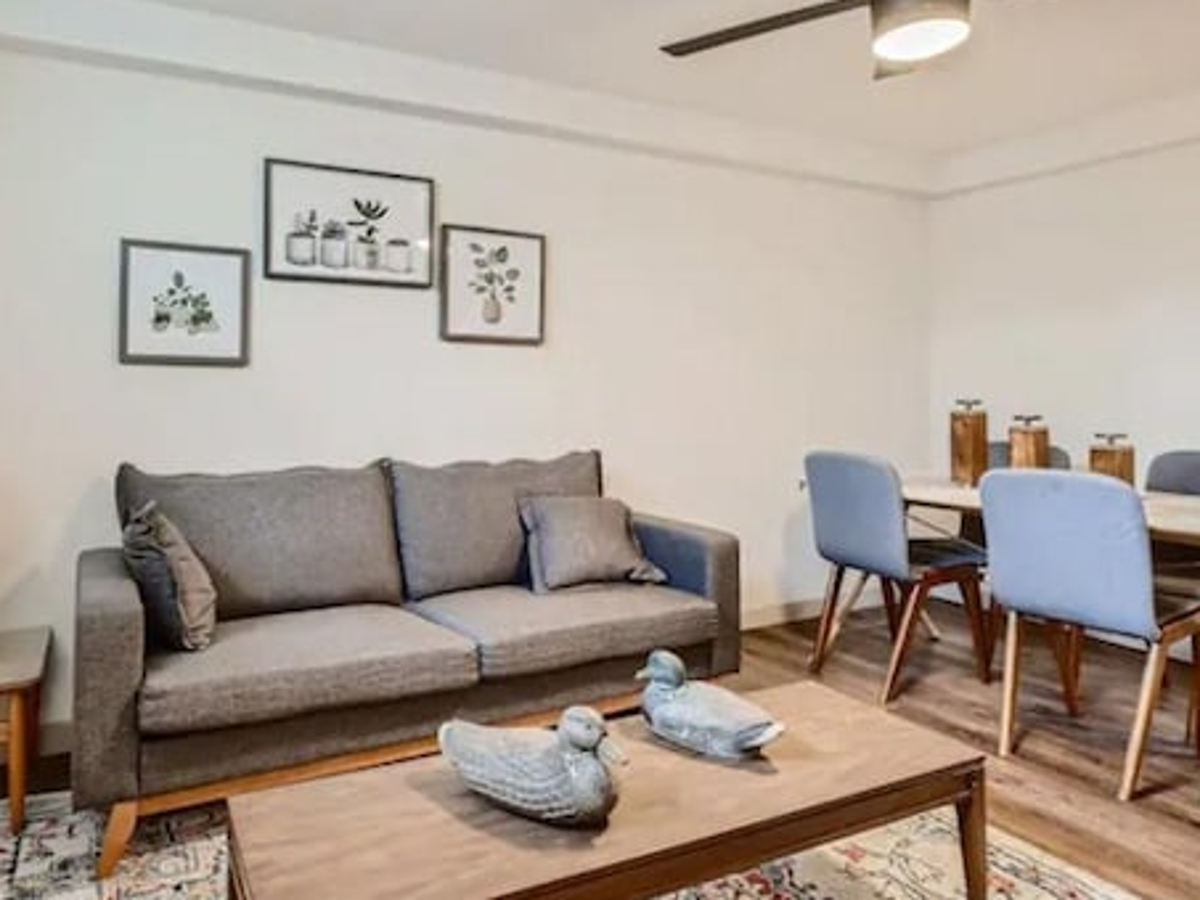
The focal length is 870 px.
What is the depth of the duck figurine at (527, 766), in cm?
145.5
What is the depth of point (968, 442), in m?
3.52
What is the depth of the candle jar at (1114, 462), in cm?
306.2
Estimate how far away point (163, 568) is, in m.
2.32
